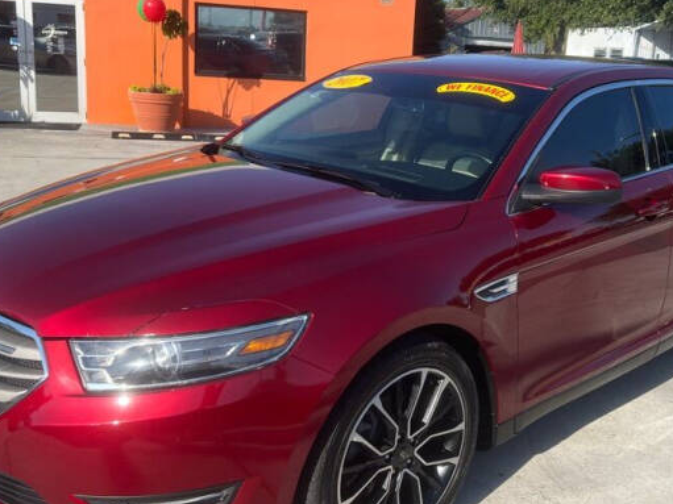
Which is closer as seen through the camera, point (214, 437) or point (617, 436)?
point (214, 437)

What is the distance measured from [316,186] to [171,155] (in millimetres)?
1196

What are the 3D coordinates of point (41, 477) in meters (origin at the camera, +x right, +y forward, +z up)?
(-0.82, 2.30, -0.62)

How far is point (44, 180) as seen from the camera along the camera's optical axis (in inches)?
359

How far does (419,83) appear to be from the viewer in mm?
3825

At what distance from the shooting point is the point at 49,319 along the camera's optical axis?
231cm

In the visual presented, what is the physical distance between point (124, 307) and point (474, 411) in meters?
1.35

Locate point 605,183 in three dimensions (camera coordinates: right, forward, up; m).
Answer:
(1.02, 2.99, 0.26)

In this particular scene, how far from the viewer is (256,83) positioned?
15.1 m

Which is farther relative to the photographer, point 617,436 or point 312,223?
point 617,436

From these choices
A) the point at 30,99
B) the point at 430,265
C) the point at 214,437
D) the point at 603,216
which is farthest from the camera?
the point at 30,99

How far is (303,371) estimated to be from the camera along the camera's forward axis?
7.67 ft

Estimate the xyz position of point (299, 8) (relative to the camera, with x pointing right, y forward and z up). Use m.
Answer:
(-0.68, 14.91, 4.53)

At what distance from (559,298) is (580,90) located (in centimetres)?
98

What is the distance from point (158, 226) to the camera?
9.08 feet

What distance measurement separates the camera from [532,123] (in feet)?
10.7

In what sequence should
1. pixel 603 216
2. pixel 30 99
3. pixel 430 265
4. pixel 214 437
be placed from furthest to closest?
pixel 30 99, pixel 603 216, pixel 430 265, pixel 214 437

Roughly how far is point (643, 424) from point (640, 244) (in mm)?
941

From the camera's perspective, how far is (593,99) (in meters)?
3.56

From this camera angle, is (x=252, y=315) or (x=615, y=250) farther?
(x=615, y=250)

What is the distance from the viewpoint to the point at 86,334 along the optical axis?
2265 mm

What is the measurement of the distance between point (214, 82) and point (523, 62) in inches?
458

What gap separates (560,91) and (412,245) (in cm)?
122
